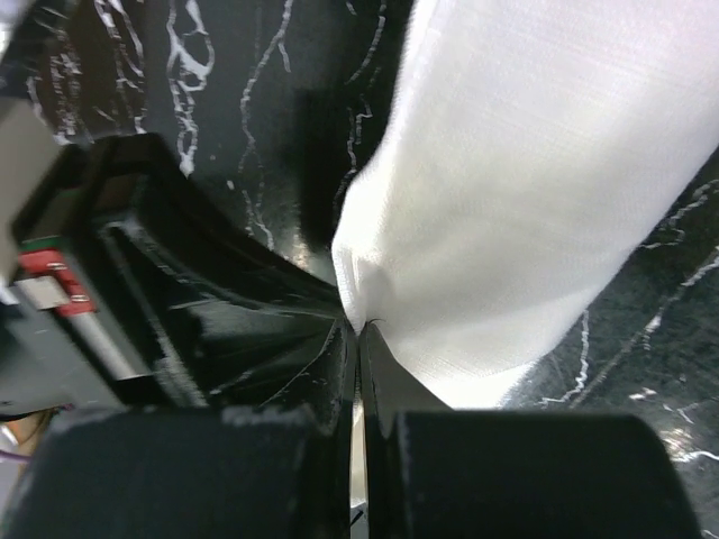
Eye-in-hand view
Q1. Say how far point (457,163) is from point (240,125). Report lengths in millimetres. Leave out the unit.
A1. 106

Q2. Say how far point (409,305) is from point (688,216). Report lengths in millimetres. Leave out the unit.
A2. 83

Q3. Say how far point (112,106) is from point (88,217). Report lengths in millimetres. Leave out the unit.
A3. 164

Q4. Estimate the distance from the camera to point (112,106). Report lengths in millimetres. Leave out the unit.
A4. 235

Q5. Next: point (240,125) or point (88,217), which is closer to the camera?
A5. point (88,217)

Q6. Compute the depth of point (457,163) in camera coordinates. Report lengths in millimetres. Leave out the unit.
A6. 132

Q7. Which is at less depth: point (219,39) or point (409,305)?
A7. point (409,305)

